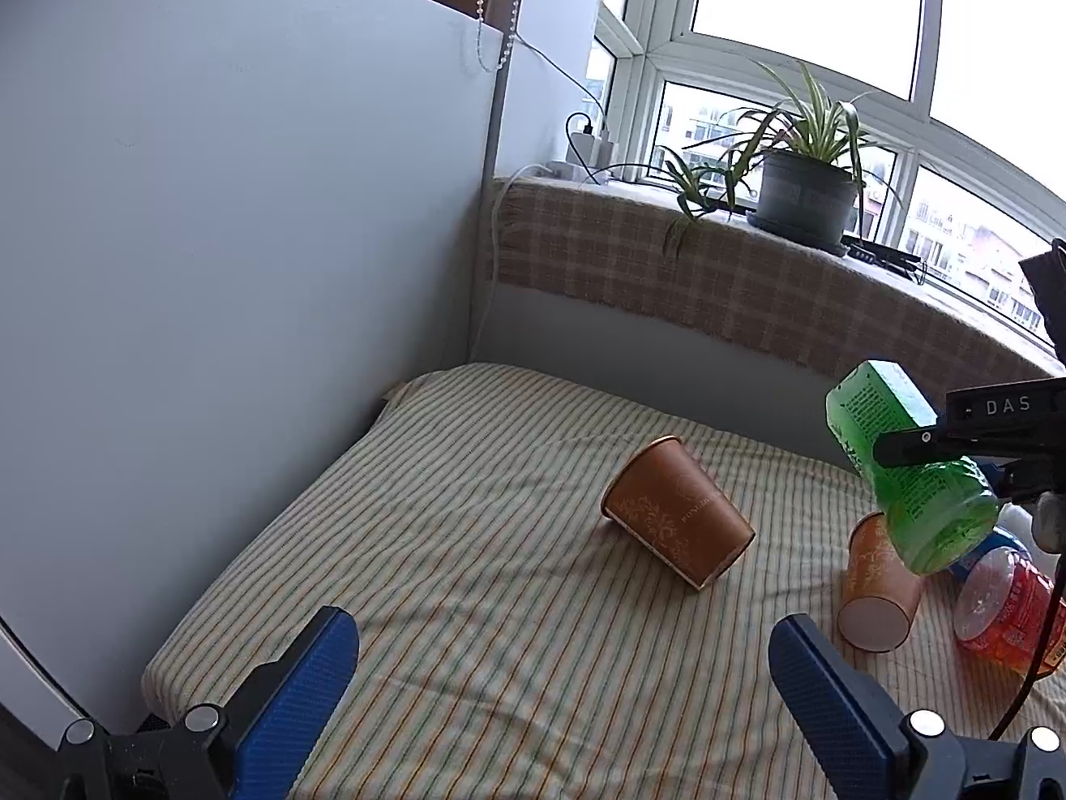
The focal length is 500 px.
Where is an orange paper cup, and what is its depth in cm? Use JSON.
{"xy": [675, 519], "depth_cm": 29.1}
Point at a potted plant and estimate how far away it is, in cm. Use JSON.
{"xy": [804, 178], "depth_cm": 48.1}
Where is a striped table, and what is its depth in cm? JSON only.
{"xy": [475, 651], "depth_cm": 25.0}
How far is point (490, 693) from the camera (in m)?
0.227
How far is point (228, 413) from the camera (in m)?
0.304
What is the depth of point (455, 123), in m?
0.425
